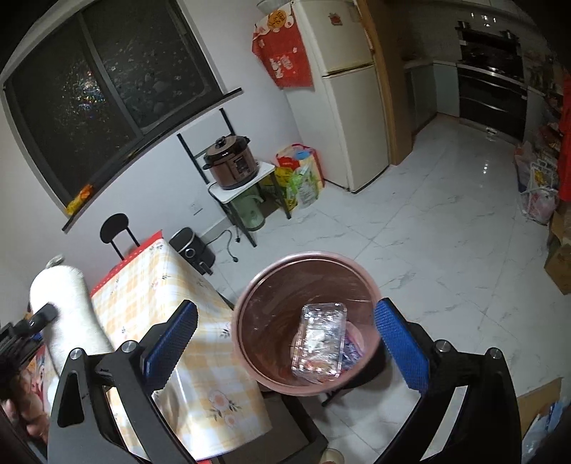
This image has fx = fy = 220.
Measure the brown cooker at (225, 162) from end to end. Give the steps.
Physical size ≈ 26.2 cm
Opposite edges: (208, 169), (252, 154)
Size in pixels = √((252 − 208)² + (169 − 154)²) = 46 px
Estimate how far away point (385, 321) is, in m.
0.096
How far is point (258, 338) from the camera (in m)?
0.403
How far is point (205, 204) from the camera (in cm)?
157.9
